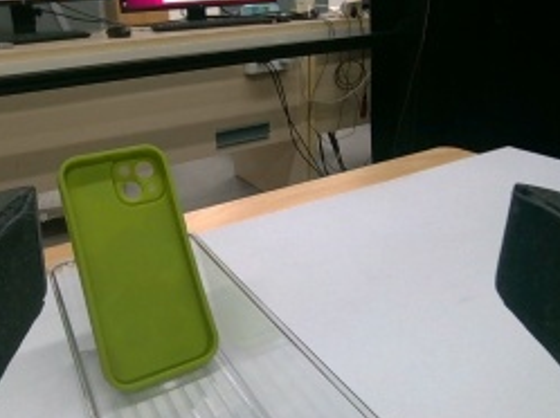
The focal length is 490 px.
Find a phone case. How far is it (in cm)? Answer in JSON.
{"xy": [147, 306], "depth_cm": 31.7}
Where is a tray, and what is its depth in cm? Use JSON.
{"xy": [264, 396], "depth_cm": 29.6}
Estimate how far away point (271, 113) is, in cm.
172.1
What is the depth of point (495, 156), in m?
0.649
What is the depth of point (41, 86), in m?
1.066
